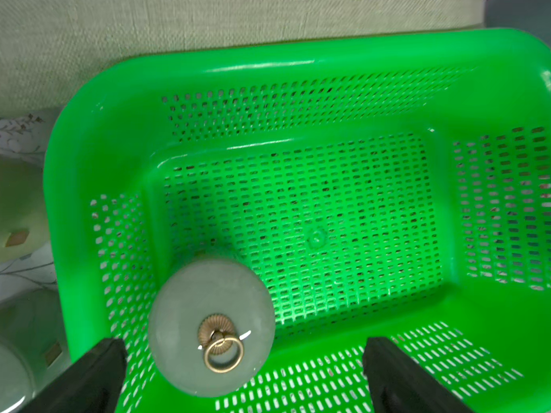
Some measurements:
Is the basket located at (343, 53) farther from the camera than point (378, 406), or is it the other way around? The basket located at (343, 53).
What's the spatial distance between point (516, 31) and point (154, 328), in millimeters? Approx. 317 millimeters.
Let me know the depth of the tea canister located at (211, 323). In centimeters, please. Approx. 15.6 centimeters.
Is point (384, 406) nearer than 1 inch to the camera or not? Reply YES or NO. NO.
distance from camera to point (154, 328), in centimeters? Approx. 15.4 centimeters.
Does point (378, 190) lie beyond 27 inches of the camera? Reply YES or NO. NO.
